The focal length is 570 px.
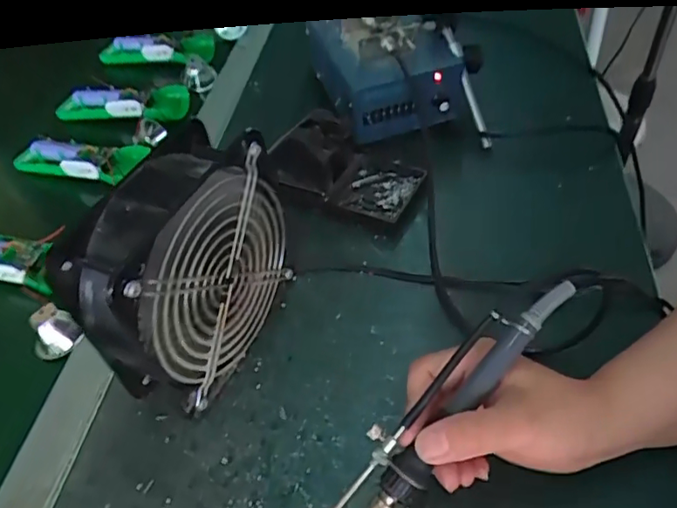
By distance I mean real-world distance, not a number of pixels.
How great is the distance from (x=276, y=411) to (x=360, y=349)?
7.3cm

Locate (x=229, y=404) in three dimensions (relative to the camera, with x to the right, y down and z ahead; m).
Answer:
(-0.073, 0.101, 0.383)

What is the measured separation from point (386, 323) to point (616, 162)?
26.4 cm

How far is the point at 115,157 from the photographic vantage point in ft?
1.67

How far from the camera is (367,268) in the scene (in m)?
0.44

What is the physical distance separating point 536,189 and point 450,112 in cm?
10.9

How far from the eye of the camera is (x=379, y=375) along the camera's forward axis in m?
0.39

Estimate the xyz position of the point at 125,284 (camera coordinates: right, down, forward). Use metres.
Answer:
(-0.104, 0.015, 0.276)

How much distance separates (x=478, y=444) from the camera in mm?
281

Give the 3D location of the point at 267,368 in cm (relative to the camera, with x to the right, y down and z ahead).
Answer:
(-5.0, 8.0, 39.6)

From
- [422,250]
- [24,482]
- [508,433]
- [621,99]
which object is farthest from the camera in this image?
[621,99]

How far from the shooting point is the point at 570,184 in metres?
0.49

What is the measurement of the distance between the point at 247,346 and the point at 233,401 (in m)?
0.04

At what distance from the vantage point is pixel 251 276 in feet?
1.24

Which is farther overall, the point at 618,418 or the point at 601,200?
the point at 601,200

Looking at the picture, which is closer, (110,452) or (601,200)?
(110,452)

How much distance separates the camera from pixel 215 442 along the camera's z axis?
0.37 metres

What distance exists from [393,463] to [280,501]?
0.08 metres

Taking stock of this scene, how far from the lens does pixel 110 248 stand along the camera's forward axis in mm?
299

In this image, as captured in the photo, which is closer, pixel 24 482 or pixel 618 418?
pixel 618 418

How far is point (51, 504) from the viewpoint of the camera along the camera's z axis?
1.138 ft

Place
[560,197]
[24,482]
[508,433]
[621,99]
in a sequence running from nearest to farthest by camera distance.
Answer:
[508,433] < [24,482] < [560,197] < [621,99]

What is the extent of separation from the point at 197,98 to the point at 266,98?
0.12 m
